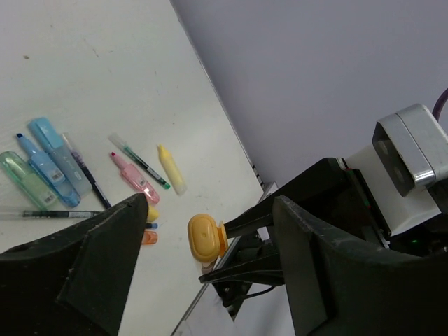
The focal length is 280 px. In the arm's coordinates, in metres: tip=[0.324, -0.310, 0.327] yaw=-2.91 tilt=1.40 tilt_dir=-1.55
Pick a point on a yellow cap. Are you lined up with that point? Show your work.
Yellow cap: at (207, 238)
Where the gripper would land, going straight down: (21, 247)
Gap right in the image ≈ 0.003 m
Gap up in the image ≈ -0.019 m, ignoring height (the point only appears above the landing spot because of the viewpoint)
Image right, in the arm's axes = (cos(yaw), sin(yaw)) = (cos(-2.91), sin(-2.91)) = (-0.973, -0.230)
Image up, in the arm's axes = (-sin(yaw), cos(yaw)) = (0.230, -0.973)
Move = gap right × image right + gap up × image up = 0.003 × (-0.973, -0.230) + (-0.019) × (0.230, -0.973) = (-0.007, 0.018) m
Goal = tip + move = (0.324, -0.310) + (-0.007, 0.018) = (0.317, -0.292) m
Length of the move = √((-0.007)² + 0.018²) = 0.019 m
Lined up (within 0.02 m)? 0.019 < 0.02, so yes
